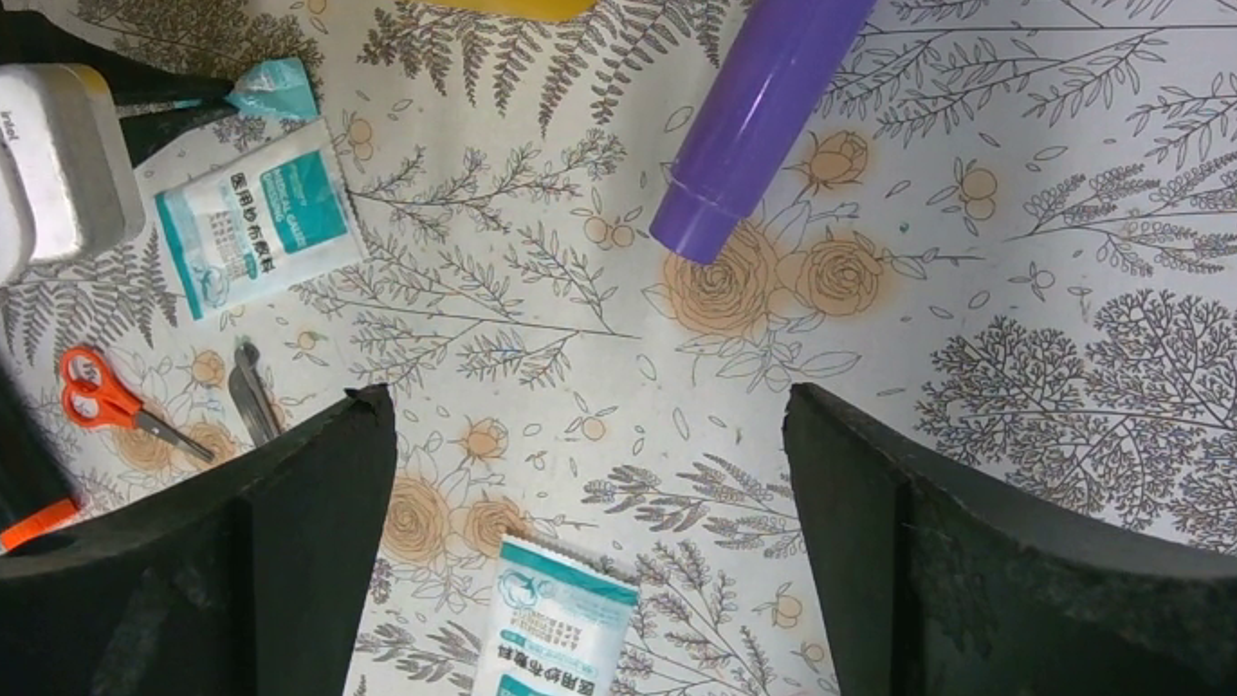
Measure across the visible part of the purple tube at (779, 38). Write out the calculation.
Actual size ≈ 3.1 cm
Edge pixels: (746, 20), (835, 70)
Size in pixels = √((835 − 746)² + (70 − 20)²) = 102 px
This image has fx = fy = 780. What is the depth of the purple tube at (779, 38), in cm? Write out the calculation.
Depth = focal length × actual size / size in pixels = 780 × 3.1 / 102 = 23.7 cm
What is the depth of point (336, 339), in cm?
33.3
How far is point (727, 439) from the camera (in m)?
0.289
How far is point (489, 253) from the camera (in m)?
0.304
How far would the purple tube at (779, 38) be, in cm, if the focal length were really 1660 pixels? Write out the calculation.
Depth = focal length × actual size / size in pixels = 1660 × 3.1 / 102 = 50.5 cm
